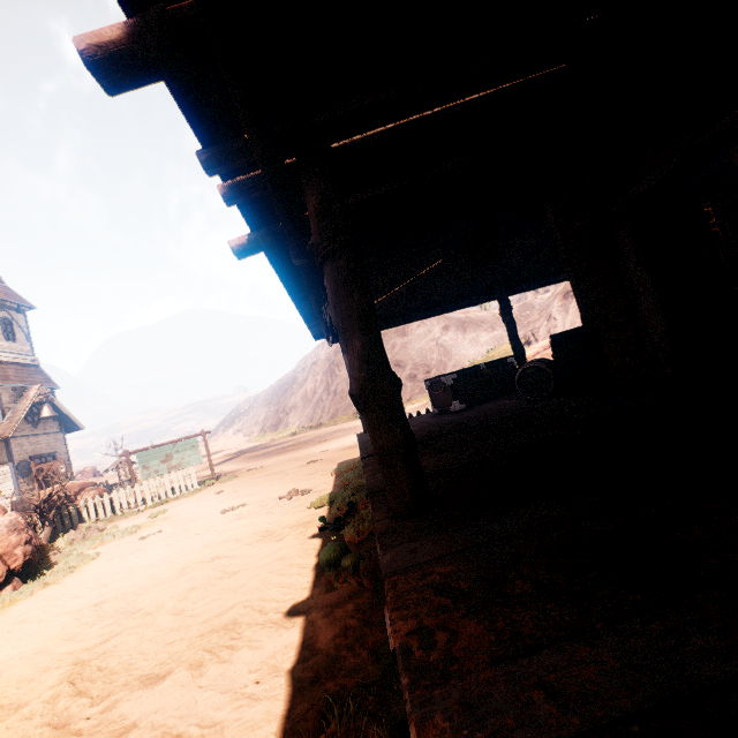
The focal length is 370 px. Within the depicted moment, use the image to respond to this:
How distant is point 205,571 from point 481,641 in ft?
17.9

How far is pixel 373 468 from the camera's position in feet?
14.2

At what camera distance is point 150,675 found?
3.22 meters

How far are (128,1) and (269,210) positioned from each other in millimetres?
1814

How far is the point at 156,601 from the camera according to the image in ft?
15.6

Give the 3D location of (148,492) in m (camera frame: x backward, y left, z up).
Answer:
(-14.16, 8.48, -4.76)

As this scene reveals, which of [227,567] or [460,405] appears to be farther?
[460,405]

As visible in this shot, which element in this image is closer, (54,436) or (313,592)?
(313,592)

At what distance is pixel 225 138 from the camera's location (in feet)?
7.86

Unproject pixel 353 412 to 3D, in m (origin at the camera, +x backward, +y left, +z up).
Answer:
(-40.19, 1.70, -4.71)

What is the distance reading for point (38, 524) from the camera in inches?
504

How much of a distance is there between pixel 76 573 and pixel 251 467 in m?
10.7

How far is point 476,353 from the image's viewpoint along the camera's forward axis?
38.4 meters

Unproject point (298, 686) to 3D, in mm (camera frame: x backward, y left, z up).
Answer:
(-2564, 493, -2208)

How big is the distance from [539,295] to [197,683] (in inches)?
2468

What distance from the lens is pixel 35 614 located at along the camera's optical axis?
5648 millimetres

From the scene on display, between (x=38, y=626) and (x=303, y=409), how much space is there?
48.8m

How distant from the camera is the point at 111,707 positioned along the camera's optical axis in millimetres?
2924

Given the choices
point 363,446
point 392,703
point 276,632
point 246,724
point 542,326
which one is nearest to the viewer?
point 392,703

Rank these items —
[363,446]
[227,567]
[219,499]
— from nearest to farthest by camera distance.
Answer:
[227,567]
[363,446]
[219,499]

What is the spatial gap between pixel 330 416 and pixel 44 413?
25.4m

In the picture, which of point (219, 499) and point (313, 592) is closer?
point (313, 592)

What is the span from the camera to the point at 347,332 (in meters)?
2.53
